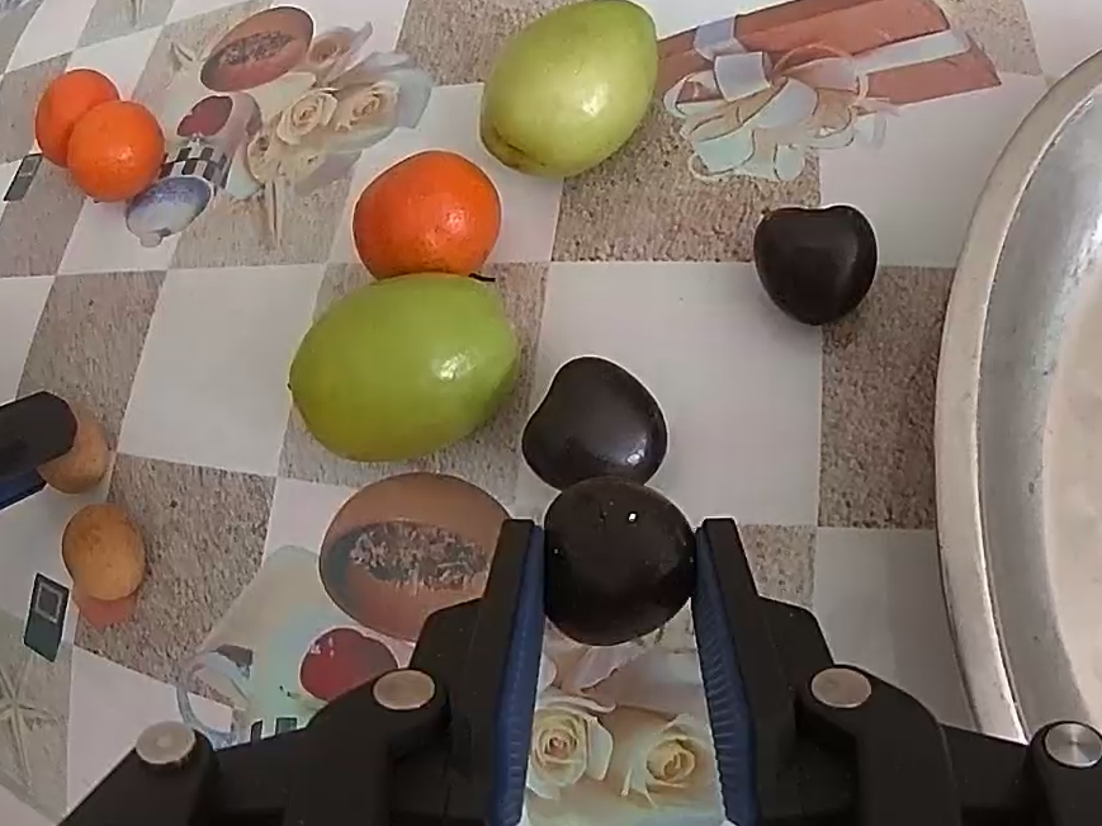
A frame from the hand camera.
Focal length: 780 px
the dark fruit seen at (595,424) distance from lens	150 mm
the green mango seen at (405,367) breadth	48 mm
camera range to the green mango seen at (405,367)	150 mm
